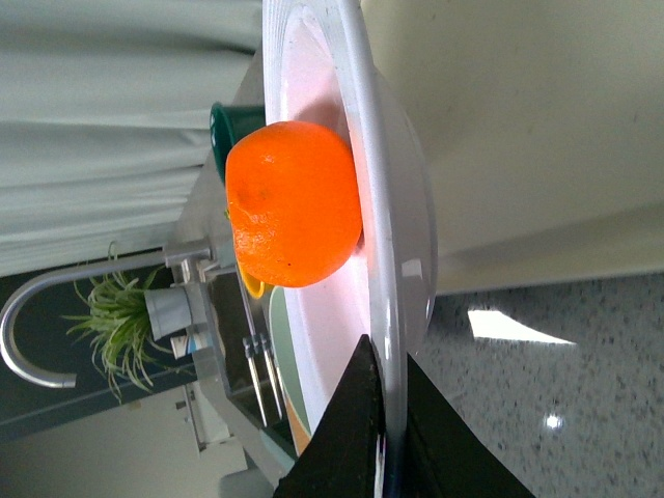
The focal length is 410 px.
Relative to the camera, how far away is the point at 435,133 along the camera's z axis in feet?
0.71

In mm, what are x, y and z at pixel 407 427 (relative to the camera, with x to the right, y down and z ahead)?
(13, 31, 72)

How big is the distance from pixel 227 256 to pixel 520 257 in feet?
2.08

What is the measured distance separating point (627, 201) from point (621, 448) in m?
0.10

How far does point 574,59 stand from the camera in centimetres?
14.5

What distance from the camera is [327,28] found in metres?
0.08

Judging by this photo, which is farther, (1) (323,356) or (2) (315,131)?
(1) (323,356)

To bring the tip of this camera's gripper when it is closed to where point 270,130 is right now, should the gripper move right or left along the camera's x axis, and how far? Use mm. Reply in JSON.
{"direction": "left", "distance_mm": 29}

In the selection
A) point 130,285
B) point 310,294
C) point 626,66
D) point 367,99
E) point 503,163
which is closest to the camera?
point 367,99

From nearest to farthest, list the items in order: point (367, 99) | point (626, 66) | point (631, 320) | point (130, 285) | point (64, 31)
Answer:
point (367, 99) < point (626, 66) < point (631, 320) < point (64, 31) < point (130, 285)

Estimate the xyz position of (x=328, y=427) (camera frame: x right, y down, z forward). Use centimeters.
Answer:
(-0.1, 2.9, 6.9)

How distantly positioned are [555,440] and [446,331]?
0.08m

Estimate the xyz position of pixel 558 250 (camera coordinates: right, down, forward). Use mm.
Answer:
(92, -1, 167)

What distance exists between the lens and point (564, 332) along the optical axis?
17.7cm

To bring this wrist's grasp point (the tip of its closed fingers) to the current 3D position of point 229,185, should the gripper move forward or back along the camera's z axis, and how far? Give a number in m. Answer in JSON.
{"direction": "forward", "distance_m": 0.035}

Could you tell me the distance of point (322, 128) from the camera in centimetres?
14.1

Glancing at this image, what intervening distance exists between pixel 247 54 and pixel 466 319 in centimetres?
37.7

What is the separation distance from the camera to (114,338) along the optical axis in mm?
1270

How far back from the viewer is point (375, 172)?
66mm

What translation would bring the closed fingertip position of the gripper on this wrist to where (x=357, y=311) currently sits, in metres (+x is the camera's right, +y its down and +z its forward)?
(0.003, 0.003, 0.082)

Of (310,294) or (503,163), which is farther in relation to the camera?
(310,294)

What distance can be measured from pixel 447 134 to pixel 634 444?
6.14 inches

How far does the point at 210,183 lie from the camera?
0.76 m

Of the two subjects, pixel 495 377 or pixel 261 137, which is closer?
pixel 261 137

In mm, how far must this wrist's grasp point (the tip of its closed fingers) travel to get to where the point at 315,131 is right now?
75

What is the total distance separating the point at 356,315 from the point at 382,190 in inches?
4.83

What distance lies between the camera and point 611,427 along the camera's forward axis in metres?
0.17
